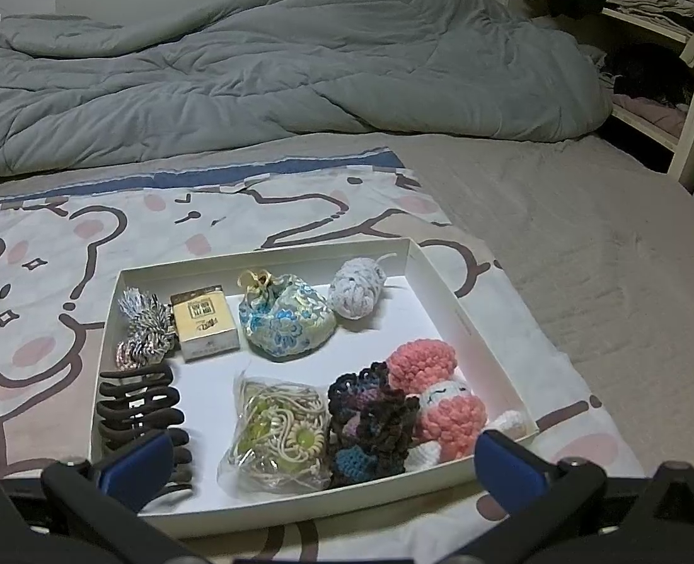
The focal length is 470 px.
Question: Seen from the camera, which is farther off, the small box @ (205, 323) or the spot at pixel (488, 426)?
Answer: small box @ (205, 323)

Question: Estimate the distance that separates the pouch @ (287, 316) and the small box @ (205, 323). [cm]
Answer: 7.6

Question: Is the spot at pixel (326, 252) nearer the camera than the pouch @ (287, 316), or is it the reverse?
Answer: pouch @ (287, 316)

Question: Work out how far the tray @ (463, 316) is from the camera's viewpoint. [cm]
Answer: 41.9

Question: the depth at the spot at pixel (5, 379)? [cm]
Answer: 35.9

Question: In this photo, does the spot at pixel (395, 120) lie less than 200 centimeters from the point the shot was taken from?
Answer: yes

